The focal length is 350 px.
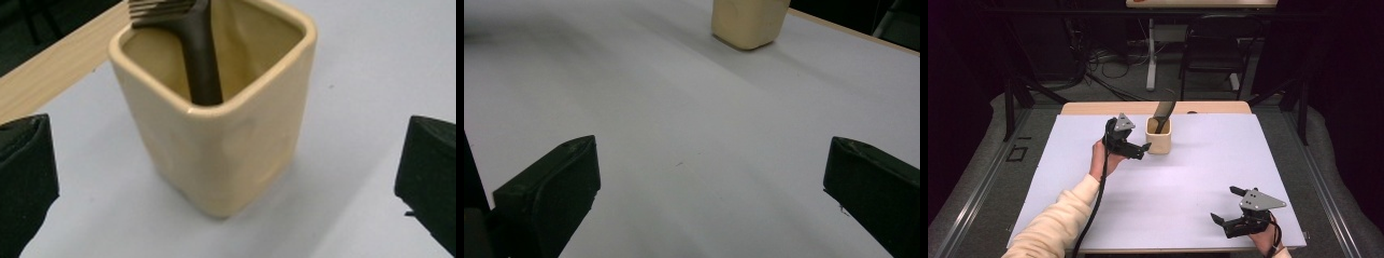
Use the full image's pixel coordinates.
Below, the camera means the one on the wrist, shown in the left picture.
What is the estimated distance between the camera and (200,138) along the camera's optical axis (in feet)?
0.491

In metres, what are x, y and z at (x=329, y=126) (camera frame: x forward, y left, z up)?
(0.268, -0.075, 0.002)

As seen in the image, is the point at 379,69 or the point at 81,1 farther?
the point at 81,1

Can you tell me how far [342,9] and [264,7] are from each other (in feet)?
0.667

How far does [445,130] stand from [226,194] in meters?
0.126

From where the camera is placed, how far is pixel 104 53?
0.366 m

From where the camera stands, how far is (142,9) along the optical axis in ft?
0.581

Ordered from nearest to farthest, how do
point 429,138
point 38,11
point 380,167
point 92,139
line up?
point 429,138, point 380,167, point 92,139, point 38,11

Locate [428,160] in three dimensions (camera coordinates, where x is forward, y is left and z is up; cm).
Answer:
(8.6, -4.7, -0.7)

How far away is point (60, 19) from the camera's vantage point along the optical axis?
143.3 centimetres

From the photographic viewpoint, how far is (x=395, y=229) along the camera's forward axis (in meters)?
0.220

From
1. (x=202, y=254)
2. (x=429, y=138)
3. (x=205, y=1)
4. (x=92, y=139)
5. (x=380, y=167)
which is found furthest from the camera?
(x=92, y=139)

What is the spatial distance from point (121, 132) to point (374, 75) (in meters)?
0.212

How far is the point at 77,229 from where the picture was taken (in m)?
0.227

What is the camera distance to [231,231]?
22.3 centimetres

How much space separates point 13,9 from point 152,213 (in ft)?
5.619

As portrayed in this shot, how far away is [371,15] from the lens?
0.345 m

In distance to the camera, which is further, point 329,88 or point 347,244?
point 329,88

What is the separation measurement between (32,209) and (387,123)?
25.1 cm

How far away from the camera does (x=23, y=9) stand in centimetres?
115.0

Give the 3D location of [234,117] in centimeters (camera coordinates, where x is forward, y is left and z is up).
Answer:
(14.3, -0.2, 0.5)

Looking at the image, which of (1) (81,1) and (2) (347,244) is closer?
(2) (347,244)
